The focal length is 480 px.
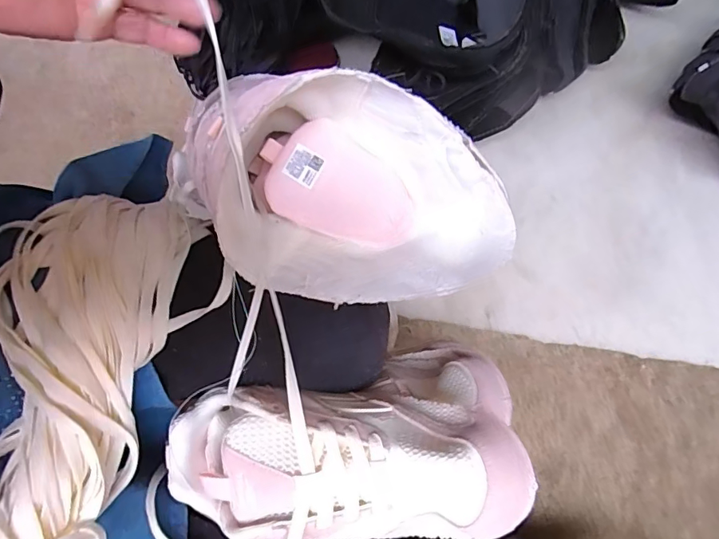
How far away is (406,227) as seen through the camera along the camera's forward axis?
13.72 inches

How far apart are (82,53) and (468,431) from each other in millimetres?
889

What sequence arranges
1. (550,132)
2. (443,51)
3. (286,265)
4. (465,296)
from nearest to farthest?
(286,265) → (443,51) → (465,296) → (550,132)

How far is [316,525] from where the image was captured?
0.272 meters

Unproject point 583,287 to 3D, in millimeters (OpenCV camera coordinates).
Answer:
(340, 27, 753)

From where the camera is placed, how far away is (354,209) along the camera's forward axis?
354mm

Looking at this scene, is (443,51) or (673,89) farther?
(673,89)

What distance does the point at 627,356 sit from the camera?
737mm

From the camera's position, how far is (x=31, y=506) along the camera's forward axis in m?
0.258

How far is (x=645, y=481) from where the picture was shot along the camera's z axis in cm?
70.1

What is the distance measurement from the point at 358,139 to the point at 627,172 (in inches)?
24.83

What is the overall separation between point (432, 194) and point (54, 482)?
0.988ft

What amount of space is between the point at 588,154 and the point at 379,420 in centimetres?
67.5

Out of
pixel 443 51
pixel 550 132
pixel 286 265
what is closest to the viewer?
pixel 286 265

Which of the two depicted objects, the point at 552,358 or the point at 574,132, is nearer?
the point at 552,358

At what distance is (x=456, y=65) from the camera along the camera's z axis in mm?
523

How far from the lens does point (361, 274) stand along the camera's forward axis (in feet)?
1.087

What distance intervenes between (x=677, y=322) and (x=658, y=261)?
0.311 feet

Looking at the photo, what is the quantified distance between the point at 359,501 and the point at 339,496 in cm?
1.2

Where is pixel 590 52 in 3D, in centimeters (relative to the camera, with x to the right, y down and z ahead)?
(35.9, -34.0, 77.2)

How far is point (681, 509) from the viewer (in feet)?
2.298

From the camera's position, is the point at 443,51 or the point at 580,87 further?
the point at 580,87

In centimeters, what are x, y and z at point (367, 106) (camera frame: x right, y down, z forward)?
(0.5, -11.6, 33.9)
